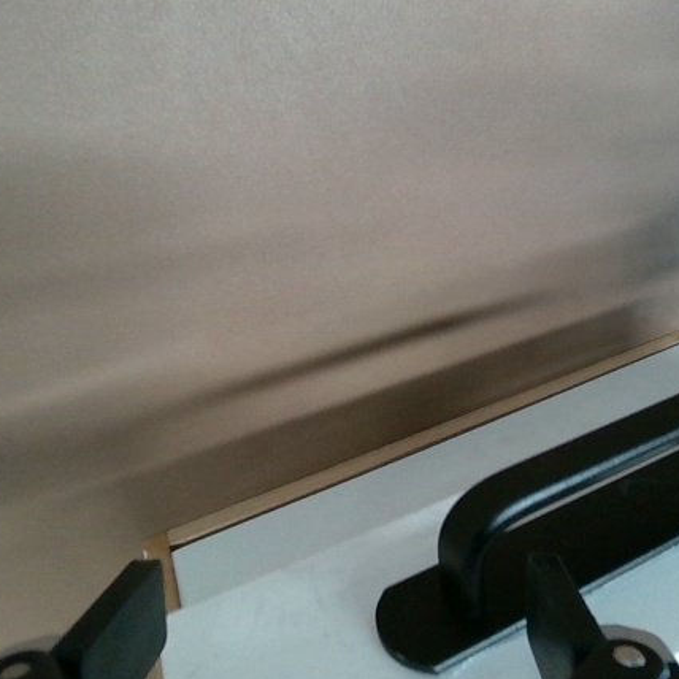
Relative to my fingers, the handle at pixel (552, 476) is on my right.
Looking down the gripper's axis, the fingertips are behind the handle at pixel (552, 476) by 34 millimetres.
